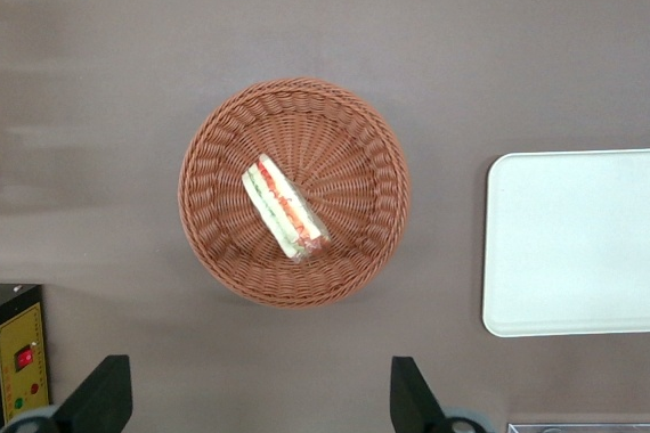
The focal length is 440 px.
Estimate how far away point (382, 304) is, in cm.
63.9
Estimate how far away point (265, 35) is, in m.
0.58
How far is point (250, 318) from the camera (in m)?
0.64
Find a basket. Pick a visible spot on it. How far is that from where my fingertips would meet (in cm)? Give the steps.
Where the fingertips would meet: at (264, 362), depth ≈ 16.3 cm
Basket: at (328, 140), depth ≈ 58.5 cm
Forward = object depth - fingertip depth = 58.5 - 16.3 = 42.2 cm
Right of the fingertips ≈ 5.4 cm
Down from the fingertips ≈ -15.9 cm
Total distance = sqrt(forward^2 + right^2 + down^2) = sqrt(42.2^2 + 5.4^2 + (-15.9)^2) = 45.4 cm
